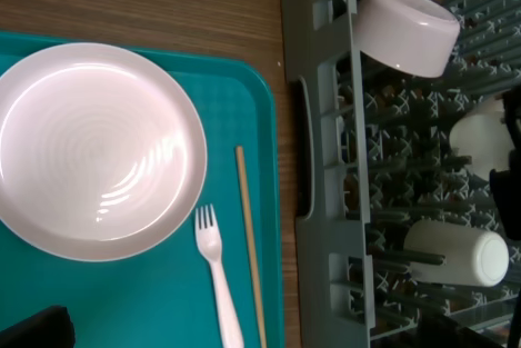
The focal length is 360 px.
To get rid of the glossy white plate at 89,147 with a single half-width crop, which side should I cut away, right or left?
Left
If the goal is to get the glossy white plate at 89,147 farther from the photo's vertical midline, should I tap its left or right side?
Right
